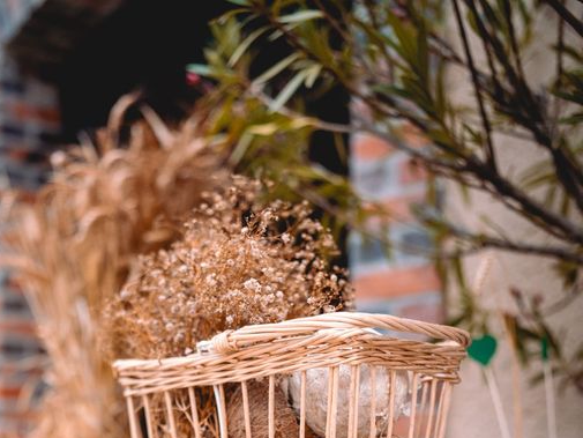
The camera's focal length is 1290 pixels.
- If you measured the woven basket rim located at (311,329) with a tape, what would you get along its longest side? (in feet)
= 1.4
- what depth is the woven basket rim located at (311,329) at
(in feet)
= 5.1
